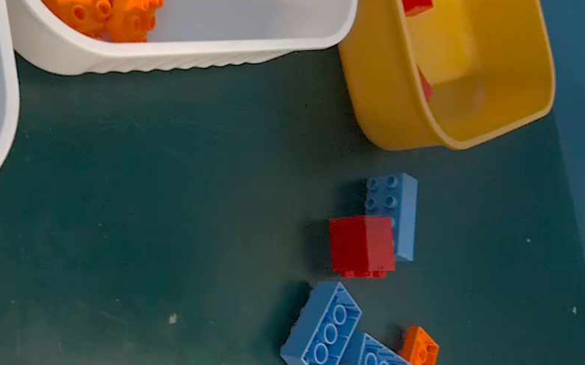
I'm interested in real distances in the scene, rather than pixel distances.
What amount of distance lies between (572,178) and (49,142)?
2.374ft

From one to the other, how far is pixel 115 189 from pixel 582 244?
68.0cm

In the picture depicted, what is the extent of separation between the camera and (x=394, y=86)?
41.1 cm

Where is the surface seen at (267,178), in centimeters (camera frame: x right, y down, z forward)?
(-2.1, -0.2, 36.6)

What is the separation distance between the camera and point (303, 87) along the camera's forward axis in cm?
40.4

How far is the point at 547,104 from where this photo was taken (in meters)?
0.551

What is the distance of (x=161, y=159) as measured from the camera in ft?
0.986

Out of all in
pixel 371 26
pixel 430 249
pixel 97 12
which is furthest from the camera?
pixel 430 249

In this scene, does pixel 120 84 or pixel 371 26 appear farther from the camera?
pixel 371 26

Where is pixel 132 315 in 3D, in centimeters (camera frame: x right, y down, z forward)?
(-9.2, 7.3, 27.6)

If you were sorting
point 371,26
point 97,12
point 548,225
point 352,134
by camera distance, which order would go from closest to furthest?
point 97,12, point 371,26, point 352,134, point 548,225

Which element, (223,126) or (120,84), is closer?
(120,84)

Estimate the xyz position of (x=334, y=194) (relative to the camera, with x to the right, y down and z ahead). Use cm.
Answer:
(2.6, 0.9, 41.7)

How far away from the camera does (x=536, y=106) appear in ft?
1.812

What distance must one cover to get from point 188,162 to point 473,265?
0.343 metres

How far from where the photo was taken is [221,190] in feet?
1.095

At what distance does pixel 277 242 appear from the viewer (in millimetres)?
368

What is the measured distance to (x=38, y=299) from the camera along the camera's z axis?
0.235m

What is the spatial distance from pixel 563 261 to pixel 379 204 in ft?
1.201

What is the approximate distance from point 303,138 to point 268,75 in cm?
5.4

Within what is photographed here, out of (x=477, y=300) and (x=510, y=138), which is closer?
(x=477, y=300)

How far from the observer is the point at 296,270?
1.241 feet
